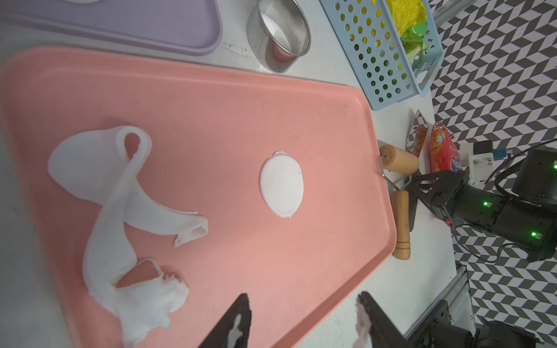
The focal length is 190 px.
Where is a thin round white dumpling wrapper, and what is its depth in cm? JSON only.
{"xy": [282, 186], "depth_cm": 23.5}
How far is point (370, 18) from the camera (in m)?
0.292
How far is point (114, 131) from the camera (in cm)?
13.8
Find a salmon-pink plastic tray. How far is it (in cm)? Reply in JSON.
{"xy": [211, 99], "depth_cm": 19.6}
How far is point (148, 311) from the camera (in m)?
0.136
